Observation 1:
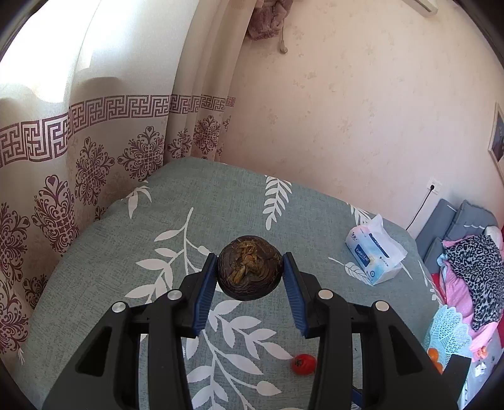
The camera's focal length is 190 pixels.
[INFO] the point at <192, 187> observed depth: 382 millimetres.
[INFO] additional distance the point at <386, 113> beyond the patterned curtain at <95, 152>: 537 millimetres.
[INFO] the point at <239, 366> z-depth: 158 millimetres.
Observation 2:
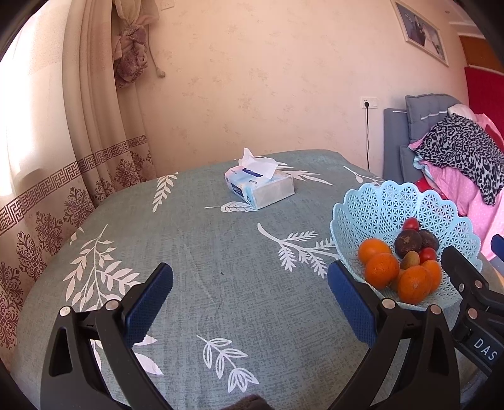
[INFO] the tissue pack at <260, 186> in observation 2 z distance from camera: 334 millimetres.
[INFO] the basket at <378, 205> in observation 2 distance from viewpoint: 247 millimetres.
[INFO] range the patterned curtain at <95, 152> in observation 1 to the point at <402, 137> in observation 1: 1411 millimetres.
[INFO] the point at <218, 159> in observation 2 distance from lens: 1138 millimetres.
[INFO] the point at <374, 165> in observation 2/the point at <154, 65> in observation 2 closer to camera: The point at <154, 65> in observation 2.
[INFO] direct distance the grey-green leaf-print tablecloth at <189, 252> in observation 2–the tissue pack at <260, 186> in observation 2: 161 millimetres.
